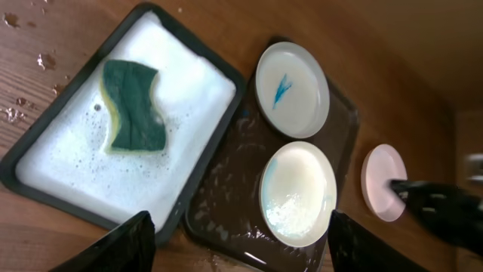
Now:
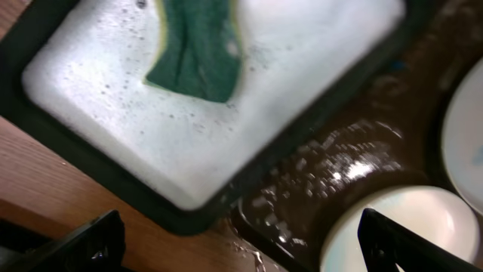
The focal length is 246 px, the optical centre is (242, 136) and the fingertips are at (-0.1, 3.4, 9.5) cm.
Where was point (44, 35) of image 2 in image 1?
[34, 138]
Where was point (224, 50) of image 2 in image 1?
[154, 122]
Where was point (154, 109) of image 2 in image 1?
[114, 168]
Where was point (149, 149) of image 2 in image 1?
[115, 197]
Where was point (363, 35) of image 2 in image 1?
[222, 101]
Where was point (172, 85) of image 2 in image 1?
[128, 146]
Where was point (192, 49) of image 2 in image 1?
[136, 125]
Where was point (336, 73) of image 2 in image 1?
[216, 122]
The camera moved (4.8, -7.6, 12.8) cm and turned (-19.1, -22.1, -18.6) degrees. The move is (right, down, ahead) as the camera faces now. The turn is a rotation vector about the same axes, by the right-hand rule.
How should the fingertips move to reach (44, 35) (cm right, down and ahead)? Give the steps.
Same point in image 1: (34, 138)
Lens distortion: small
Without the rotation = (34, 138) rotated by (19.1, 22.1, 18.6) degrees = (171, 16)
Parallax in x = 171 - 44 = 127 px
Pixels from centre = 171 - 242 = -71 px
Depth = (focal length * move right - pixels from centre * move ahead) / parallax = (246 * 4.8 - (-71) * 12.8) / 127 = (1180.8 - (-908.8)) / 127 = 2089.6 / 127 = 16.5 cm
Right of the camera ≈ -13.5 cm
Down from the camera ≈ -6.9 cm
Offset = (right, down, depth) - fingertips = (-13.5, -6.9, 16.5) - (-0.1, 3.4, 9.5) = (-13.4, -10.3, 7.0) cm
If I closed now, would that point be between the fingertips? no
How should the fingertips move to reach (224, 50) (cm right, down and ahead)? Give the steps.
Same point in image 1: (154, 122)
Lens distortion: small
Without the rotation = (154, 122) rotated by (19.1, 22.1, 18.6) degrees = (271, 25)
Parallax in x = 271 - 224 = 47 px
Pixels from centre = 271 - 242 = 29 px
Depth = (focal length * move right - pixels from centre * move ahead) / parallax = (246 * 4.8 - 29 * 12.8) / 47 = (1180.8 - 371.2) / 47 = 809.6 / 47 = 17.2 cm
Right of the camera = (x - centre x) * depth / focal length = (224 - 242) * 17.2 / 246 = -1.3 cm
Down from the camera = (y - centre y) * depth / focal length = (50 - 136) * 17.2 / 246 = -6.0 cm
Offset = (right, down, depth) - fingertips = (-1.3, -6.0, 17.2) - (-0.1, 3.4, 9.5) = (-1.2, -9.4, 7.7) cm
If I closed now, would that point be between the fingertips? no
